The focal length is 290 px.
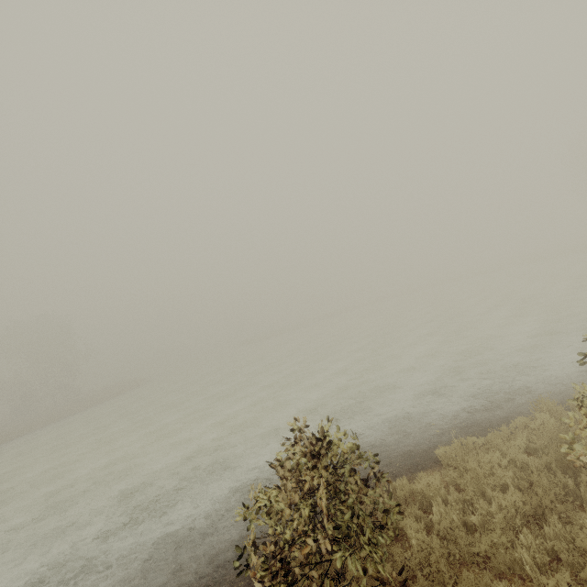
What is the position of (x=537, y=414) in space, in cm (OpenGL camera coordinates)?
(554, -274, -667)

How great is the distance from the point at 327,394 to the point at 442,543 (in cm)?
1003

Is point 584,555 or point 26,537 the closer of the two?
point 584,555

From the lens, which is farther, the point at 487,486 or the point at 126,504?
the point at 126,504

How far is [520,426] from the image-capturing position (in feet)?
22.6

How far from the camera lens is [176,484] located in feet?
33.1

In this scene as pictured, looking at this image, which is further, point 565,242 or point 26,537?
point 565,242

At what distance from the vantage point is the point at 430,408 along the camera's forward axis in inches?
385

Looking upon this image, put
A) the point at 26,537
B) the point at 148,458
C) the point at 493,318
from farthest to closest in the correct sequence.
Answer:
the point at 493,318
the point at 148,458
the point at 26,537

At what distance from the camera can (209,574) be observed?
5.73 m

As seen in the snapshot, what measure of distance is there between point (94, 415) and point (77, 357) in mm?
20226

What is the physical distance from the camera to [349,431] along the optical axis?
9922 mm

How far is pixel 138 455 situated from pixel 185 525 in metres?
8.66

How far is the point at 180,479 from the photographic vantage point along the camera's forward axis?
10.4 metres

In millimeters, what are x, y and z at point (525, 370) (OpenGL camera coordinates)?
(8322, -2752, -10547)

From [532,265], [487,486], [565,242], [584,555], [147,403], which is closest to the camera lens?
[584,555]
